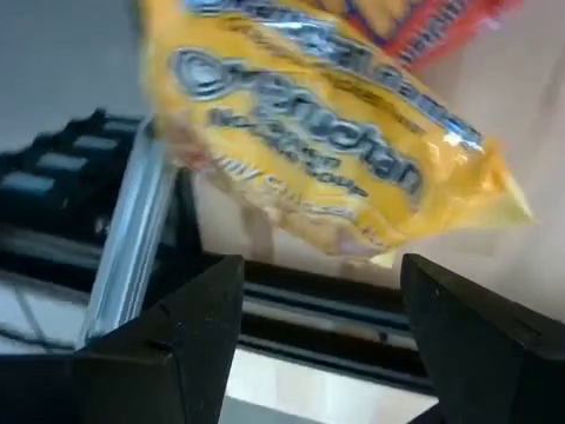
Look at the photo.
* **the spot at (287, 322) vs the spot at (130, 176) farther:** spot at (287, 322)
* **camera-to-spot at (392, 370) distance (cm):** 25.4
* **the spot at (479, 348) depth estimate (cm):** 7.0
